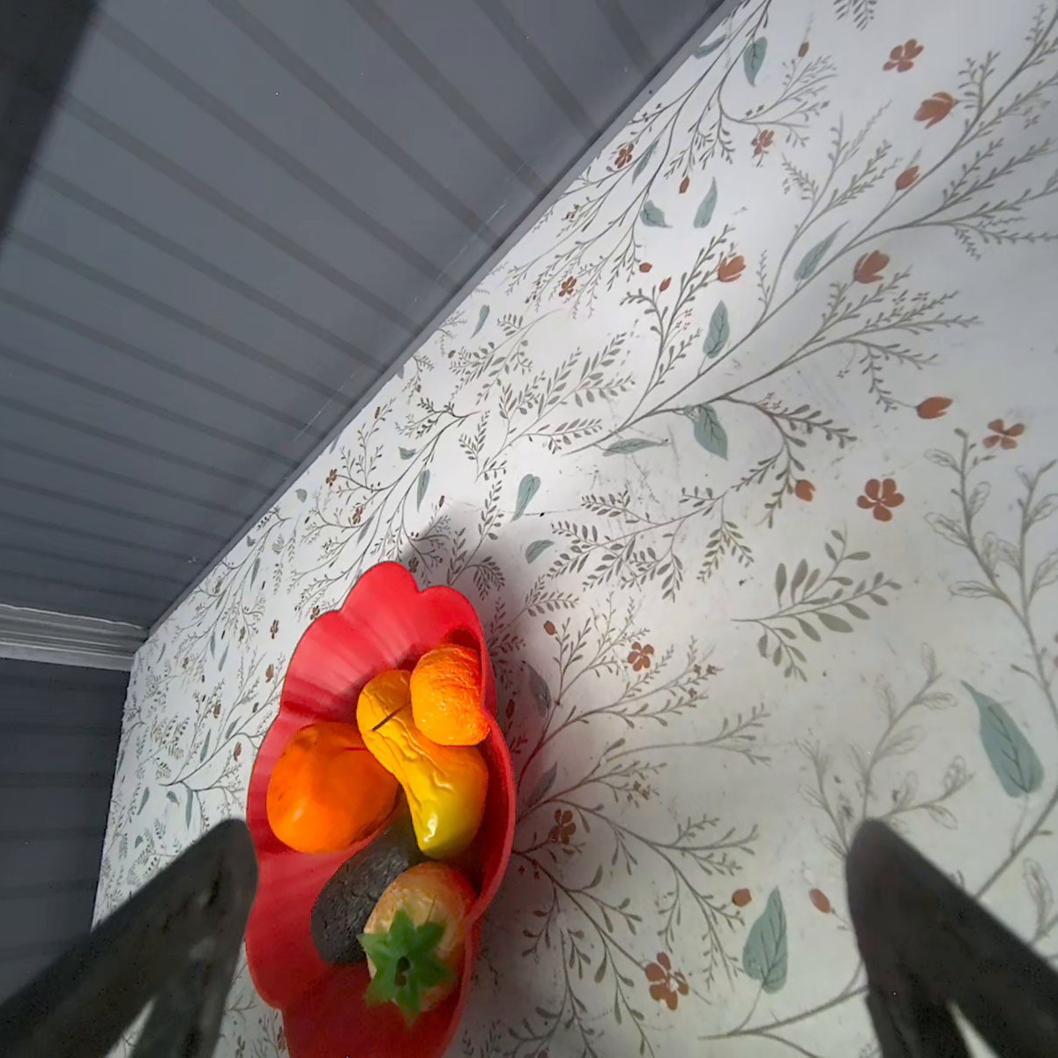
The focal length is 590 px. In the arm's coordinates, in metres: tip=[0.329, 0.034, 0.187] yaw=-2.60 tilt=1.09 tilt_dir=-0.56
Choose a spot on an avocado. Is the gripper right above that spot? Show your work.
Avocado: at (351, 894)
Going straight down, the gripper lands at: (861, 832)
Offset right in the picture ≈ -0.252 m
Offset up in the picture ≈ -0.028 m
Picture right, in the arm's axes = (cos(yaw), sin(yaw)) = (cos(-2.60), sin(-2.60)) = (-0.857, -0.516)
Picture up, in the arm's axes = (-sin(yaw), cos(yaw)) = (0.516, -0.857)
Move = offset right × picture right + offset up × picture up = -0.252 × (-0.857, -0.516) + (-0.028) × (0.516, -0.857) = (0.202, 0.154) m
Goal = tip + move = (0.329, 0.034) + (0.202, 0.154) = (0.531, 0.188) m
Distance to move = √(0.202² + 0.154²) = 0.254 m
Lined up (within 0.02 m)? 0.254 ≥ 0.02, so no
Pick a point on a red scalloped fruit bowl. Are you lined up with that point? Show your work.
Red scalloped fruit bowl: at (392, 619)
Going straight down, the gripper lands at: (861, 832)
Offset right in the picture ≈ -0.256 m
Offset up in the picture ≈ 0.117 m
Picture right, in the arm's axes = (cos(yaw), sin(yaw)) = (cos(-2.60), sin(-2.60)) = (-0.857, -0.516)
Picture up, in the arm's axes = (-sin(yaw), cos(yaw)) = (0.516, -0.857)
Move = offset right × picture right + offset up × picture up = -0.256 × (-0.857, -0.516) + 0.117 × (0.516, -0.857) = (0.280, 0.032) m
Goal = tip + move = (0.329, 0.034) + (0.280, 0.032) = (0.609, 0.066) m
Distance to move = √(0.280² + 0.032²) = 0.282 m
Lined up (within 0.02 m)? 0.282 ≥ 0.02, so no
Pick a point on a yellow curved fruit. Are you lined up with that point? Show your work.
Yellow curved fruit: at (439, 773)
Going straight down, the gripper lands at: (861, 832)
Offset right in the picture ≈ -0.191 m
Offset up in the picture ≈ 0.026 m
Picture right, in the arm's axes = (cos(yaw), sin(yaw)) = (cos(-2.60), sin(-2.60)) = (-0.857, -0.516)
Picture up, in the arm's axes = (-sin(yaw), cos(yaw)) = (0.516, -0.857)
Move = offset right × picture right + offset up × picture up = -0.191 × (-0.857, -0.516) + 0.026 × (0.516, -0.857) = (0.177, 0.076) m
Goal = tip + move = (0.329, 0.034) + (0.177, 0.076) = (0.506, 0.110) m
Distance to move = √(0.177² + 0.076²) = 0.193 m
Lined up (within 0.02 m)? 0.193 ≥ 0.02, so no
